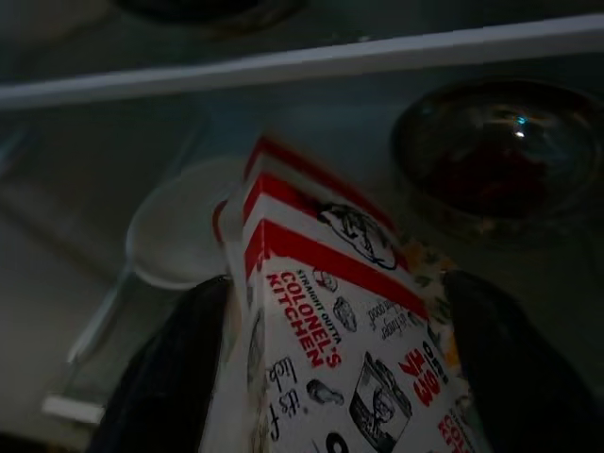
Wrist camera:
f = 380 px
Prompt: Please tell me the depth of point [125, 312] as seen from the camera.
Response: 15.1 in

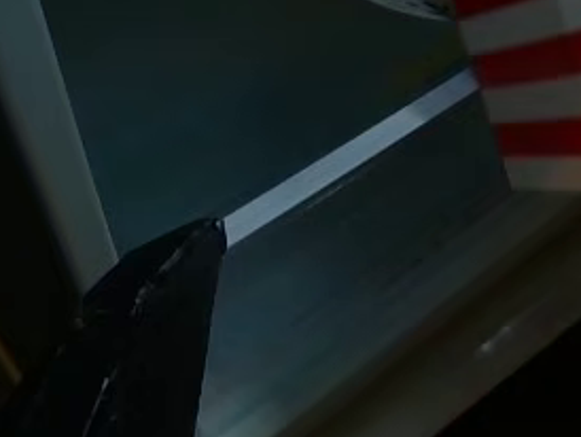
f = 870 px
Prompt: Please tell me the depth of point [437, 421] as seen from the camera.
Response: 24.5 in

